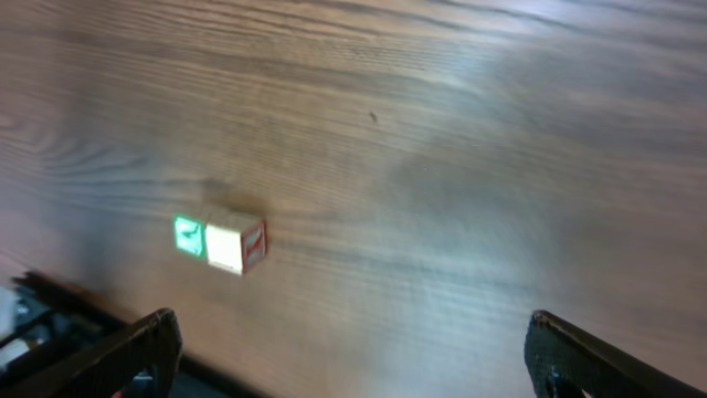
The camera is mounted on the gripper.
### Calculate the distance from the surface at (433, 368) to the surface at (612, 299). Use cm. Number only.
11.8

### Which of the surface at (306, 259) or the surface at (612, 299) is the shorter distance from the camera?
surface at (612, 299)

### How far would I have to move to get from the surface at (271, 76) to the surface at (207, 165) in a straight line (cm)? Number only.
9.0

